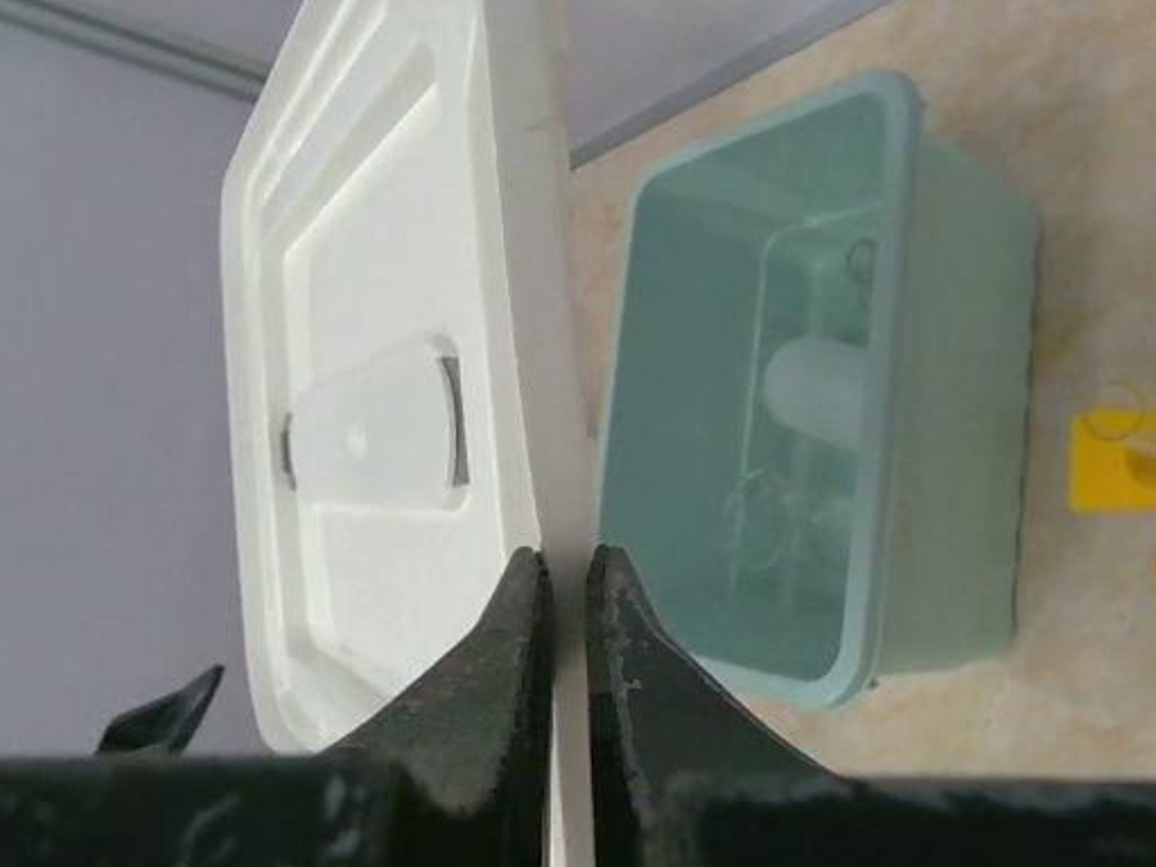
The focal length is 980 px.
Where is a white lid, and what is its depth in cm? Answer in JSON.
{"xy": [416, 25], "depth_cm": 21.2}
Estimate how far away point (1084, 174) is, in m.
0.51
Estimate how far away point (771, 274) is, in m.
0.64
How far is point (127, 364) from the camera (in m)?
0.83
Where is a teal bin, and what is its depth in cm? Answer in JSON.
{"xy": [813, 400], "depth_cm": 56.5}
